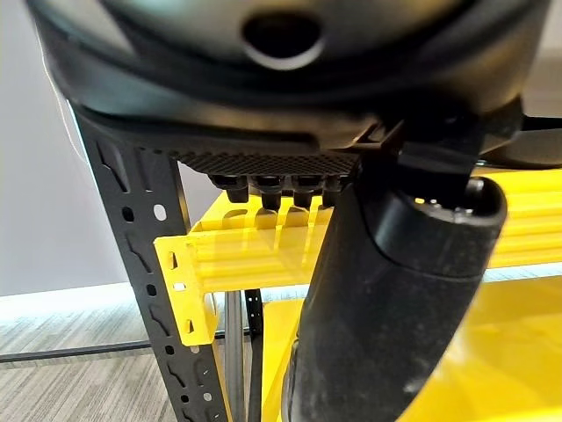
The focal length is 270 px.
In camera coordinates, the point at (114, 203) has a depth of 209 mm.
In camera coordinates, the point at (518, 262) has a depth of 230 mm.
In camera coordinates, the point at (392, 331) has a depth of 65 mm.
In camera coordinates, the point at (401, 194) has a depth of 58 mm.
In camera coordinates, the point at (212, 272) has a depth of 220 mm.
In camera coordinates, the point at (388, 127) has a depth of 58 mm.
